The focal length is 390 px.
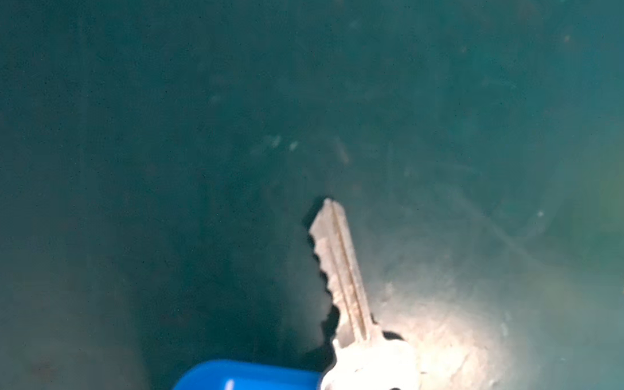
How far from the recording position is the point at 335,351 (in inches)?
3.22

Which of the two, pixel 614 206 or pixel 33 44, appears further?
pixel 614 206

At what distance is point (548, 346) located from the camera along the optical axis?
0.093m

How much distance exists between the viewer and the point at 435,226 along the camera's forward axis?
0.084 metres

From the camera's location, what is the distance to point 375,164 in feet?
0.262

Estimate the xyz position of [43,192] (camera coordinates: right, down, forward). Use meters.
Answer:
(-0.045, 0.001, 0.072)

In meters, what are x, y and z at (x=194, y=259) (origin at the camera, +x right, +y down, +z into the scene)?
(-0.023, 0.012, 0.077)

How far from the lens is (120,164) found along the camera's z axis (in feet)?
0.241

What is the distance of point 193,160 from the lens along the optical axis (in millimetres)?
75

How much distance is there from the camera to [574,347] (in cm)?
9.5

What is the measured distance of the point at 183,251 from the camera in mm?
77

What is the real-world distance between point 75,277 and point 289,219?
40mm

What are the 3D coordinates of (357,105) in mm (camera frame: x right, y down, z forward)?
(9, -15, 78)

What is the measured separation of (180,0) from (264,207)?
1.32 inches

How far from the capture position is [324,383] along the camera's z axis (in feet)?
0.265

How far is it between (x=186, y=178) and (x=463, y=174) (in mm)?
56

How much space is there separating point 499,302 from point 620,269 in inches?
1.45

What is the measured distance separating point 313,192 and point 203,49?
1.15 inches
